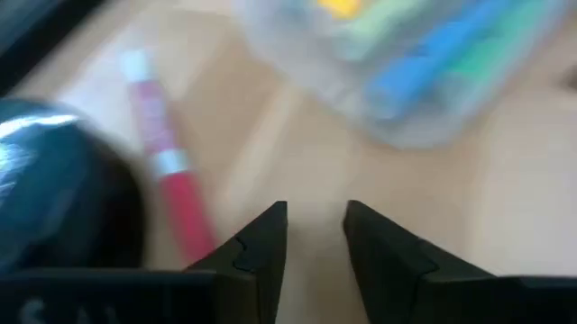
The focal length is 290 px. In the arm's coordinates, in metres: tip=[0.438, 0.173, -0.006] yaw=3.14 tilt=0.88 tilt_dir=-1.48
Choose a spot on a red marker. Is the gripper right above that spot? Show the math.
Red marker: at (169, 161)
Going straight down, the gripper lands at: (318, 215)
Offset right in the picture ≈ -0.060 m
Offset up in the picture ≈ 0.023 m
Picture right, in the arm's axes = (cos(yaw), sin(yaw)) = (cos(3.14), sin(3.14)) = (-1.000, 0.002)
Picture up, in the arm's axes = (-sin(yaw), cos(yaw)) = (-0.002, -1.000)
Move = offset right × picture right + offset up × picture up = -0.060 × (-1.000, 0.002) + 0.023 × (-0.002, -1.000) = (0.060, -0.023) m
Target = tip + move = (0.438, 0.173) + (0.060, -0.023) = (0.498, 0.150) m
Length of the move = √(0.060² + (-0.023)²) = 0.064 m
Lined up (within 0.02 m)? 0.064 ≥ 0.02, so no
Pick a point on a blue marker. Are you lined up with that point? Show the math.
Blue marker: at (399, 85)
Going straight down, the gripper lands at: (318, 215)
Offset right in the picture ≈ 0.037 m
Offset up in the picture ≈ 0.051 m
Picture right, in the arm's axes = (cos(yaw), sin(yaw)) = (cos(3.14), sin(3.14)) = (-1.000, 0.002)
Picture up, in the arm's axes = (-sin(yaw), cos(yaw)) = (-0.002, -1.000)
Move = offset right × picture right + offset up × picture up = 0.037 × (-1.000, 0.002) + 0.051 × (-0.002, -1.000) = (-0.037, -0.051) m
Target = tip + move = (0.438, 0.173) + (-0.037, -0.051) = (0.401, 0.122) m
Length of the move = √((-0.037)² + (-0.051)²) = 0.063 m
Lined up (within 0.02 m)? 0.063 ≥ 0.02, so no
